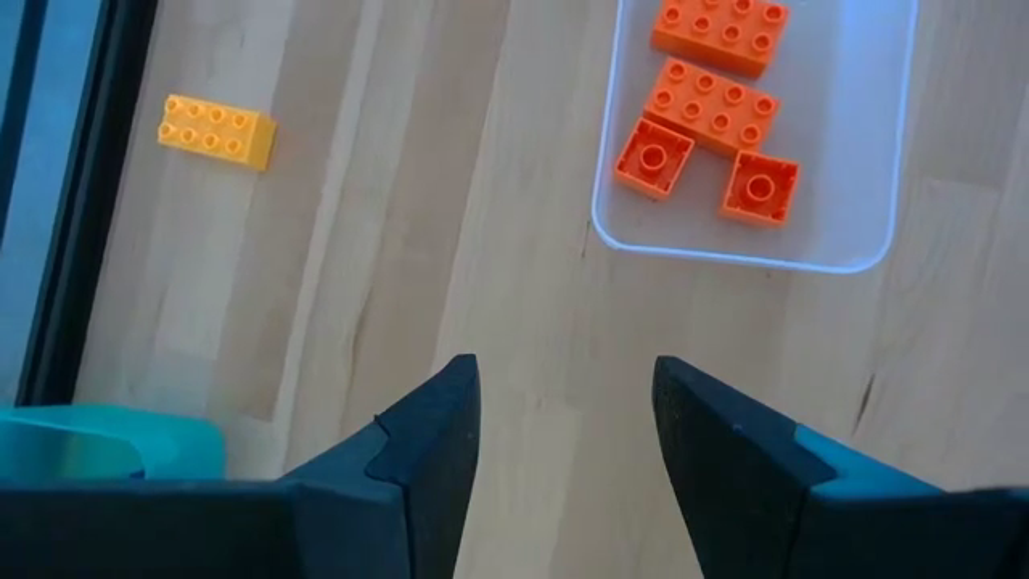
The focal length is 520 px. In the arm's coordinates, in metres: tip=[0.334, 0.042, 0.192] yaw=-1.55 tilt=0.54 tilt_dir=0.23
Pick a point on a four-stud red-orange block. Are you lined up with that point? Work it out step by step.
Four-stud red-orange block: pixel (651, 161)
Spot straight below the gripper: (581, 389)
Offset right in the image ≈ 0.043 m
Offset up in the image ≈ 0.121 m
Image right, in the arm's axes = (cos(yaw), sin(yaw)) = (cos(-1.55), sin(-1.55)) = (0.021, -1.000)
Image up, in the arm's axes = (-sin(yaw), cos(yaw)) = (1.000, 0.021)
Move = offset right × image right + offset up × image up = 0.043 × (0.021, -1.000) + 0.121 × (1.000, 0.021) = (0.122, -0.040) m
New position = tip + move = (0.334, 0.042) + (0.122, -0.040) = (0.456, 0.002) m
Distance to move = √(0.122² + (-0.040)²) = 0.128 m
Lined up (within 0.02 m)? 0.128 ≥ 0.02, so no
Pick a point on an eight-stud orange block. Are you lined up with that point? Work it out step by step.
Eight-stud orange block: pixel (213, 129)
Spot straight below the gripper: (581, 389)
Offset right in the image ≈ -0.221 m
Offset up in the image ≈ 0.159 m
Image right, in the arm's axes = (cos(yaw), sin(yaw)) = (cos(-1.55), sin(-1.55)) = (0.021, -1.000)
Image up, in the arm's axes = (-sin(yaw), cos(yaw)) = (1.000, 0.021)
Move = offset right × image right + offset up × image up = -0.221 × (0.021, -1.000) + 0.159 × (1.000, 0.021) = (0.154, 0.224) m
New position = tip + move = (0.334, 0.042) + (0.154, 0.224) = (0.488, 0.266) m
Distance to move = √(0.154² + 0.224²) = 0.272 m
Lined up (within 0.02 m)? 0.272 ≥ 0.02, so no
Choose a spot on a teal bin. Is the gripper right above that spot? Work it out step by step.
Teal bin: pixel (169, 452)
Spot straight below the gripper: (581, 389)
Offset right in the image ≈ -0.221 m
Offset up in the image ≈ -0.033 m
Image right, in the arm's axes = (cos(yaw), sin(yaw)) = (cos(-1.55), sin(-1.55)) = (0.021, -1.000)
Image up, in the arm's axes = (-sin(yaw), cos(yaw)) = (1.000, 0.021)
Move = offset right × image right + offset up × image up = -0.221 × (0.021, -1.000) + (-0.033) × (1.000, 0.021) = (-0.038, 0.220) m
New position = tip + move = (0.334, 0.042) + (-0.038, 0.220) = (0.296, 0.262) m
Distance to move = √((-0.038)² + 0.220²) = 0.223 m
Lined up (within 0.02 m)? 0.223 ≥ 0.02, so no
